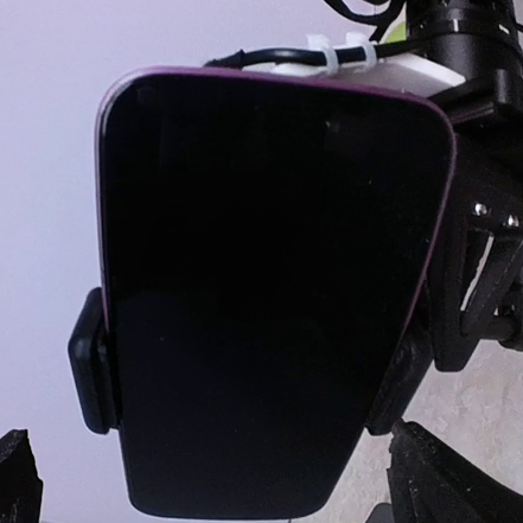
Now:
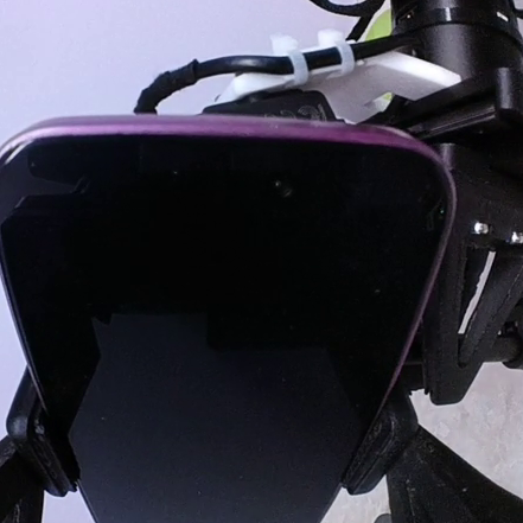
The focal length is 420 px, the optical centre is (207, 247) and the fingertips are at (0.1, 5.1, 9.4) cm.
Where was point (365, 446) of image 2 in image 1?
[388, 377]
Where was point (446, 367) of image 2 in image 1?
[450, 334]
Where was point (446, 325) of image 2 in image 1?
[450, 296]
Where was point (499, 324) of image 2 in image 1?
[497, 300]
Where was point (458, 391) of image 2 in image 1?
[460, 358]
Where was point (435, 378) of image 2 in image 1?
[440, 345]
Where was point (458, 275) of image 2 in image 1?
[460, 248]
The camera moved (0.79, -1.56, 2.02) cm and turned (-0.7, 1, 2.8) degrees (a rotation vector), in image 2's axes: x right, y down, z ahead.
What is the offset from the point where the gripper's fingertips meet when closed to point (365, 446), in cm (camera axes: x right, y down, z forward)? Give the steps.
Same point in image 1: (388, 377)
Lens distortion: too large to triangulate
Estimated depth ≈ 8.8 cm
Right of the camera ≈ 3.8 cm
Down from the camera ≈ 4.8 cm
From the fingertips = (right, down, depth) − fingertips = (3.8, 4.8, 8.8) − (0.1, 5.1, 9.4) = (3.7, -0.3, -0.6) cm
Between the fingers? maybe
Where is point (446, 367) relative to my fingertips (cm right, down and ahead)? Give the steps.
Same point in image 1: (450, 334)
Lens distortion: too large to triangulate
Estimated depth ≈ 12.3 cm
Right of the camera ≈ 8.1 cm
Down from the camera ≈ 4.1 cm
From the fingertips = (right, down, depth) − fingertips = (8.1, 4.1, 12.3) − (0.1, 5.1, 9.4) = (8.0, -1.0, 2.9) cm
Between the fingers? no
